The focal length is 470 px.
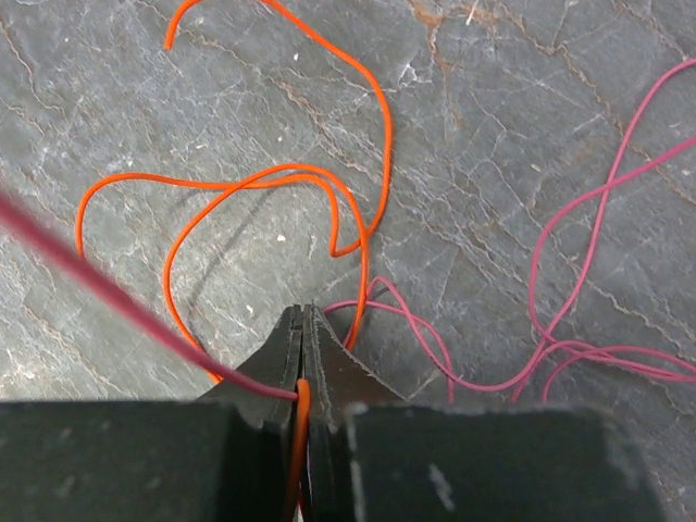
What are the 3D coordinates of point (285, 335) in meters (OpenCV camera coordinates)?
(-0.016, 0.018, 0.115)

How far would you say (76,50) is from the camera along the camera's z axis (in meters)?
0.17

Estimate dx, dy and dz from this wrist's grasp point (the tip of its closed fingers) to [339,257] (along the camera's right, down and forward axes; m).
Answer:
(0.011, -0.019, 0.006)

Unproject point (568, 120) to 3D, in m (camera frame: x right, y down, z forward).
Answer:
(0.068, -0.043, 0.150)

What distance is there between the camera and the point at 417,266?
152 mm

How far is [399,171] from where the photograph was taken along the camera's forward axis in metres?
0.15

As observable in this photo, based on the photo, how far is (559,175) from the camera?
14.9 cm

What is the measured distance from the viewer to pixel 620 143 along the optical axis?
148 mm

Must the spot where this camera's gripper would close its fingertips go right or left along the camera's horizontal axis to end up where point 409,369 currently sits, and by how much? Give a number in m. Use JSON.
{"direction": "right", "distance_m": 0.033}

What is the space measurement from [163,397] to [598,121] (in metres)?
0.17

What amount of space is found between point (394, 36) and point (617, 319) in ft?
0.37

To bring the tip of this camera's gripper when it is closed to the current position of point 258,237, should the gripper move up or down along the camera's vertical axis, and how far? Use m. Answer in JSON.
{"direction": "up", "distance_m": 0.026}

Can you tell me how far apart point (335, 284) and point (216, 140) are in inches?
2.59

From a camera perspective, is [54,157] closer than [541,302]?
No

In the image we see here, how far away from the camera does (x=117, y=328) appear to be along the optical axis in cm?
16.1

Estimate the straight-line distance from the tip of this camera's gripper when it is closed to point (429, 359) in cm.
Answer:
4.2

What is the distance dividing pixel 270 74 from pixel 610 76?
0.11 metres

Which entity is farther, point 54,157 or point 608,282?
point 54,157

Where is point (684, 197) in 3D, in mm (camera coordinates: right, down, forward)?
(98, -19, 146)

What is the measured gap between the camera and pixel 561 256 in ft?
0.48

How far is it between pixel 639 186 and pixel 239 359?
13.5cm

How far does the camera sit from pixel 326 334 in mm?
117

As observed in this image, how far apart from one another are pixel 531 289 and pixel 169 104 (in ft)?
0.45

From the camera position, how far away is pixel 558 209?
149 millimetres
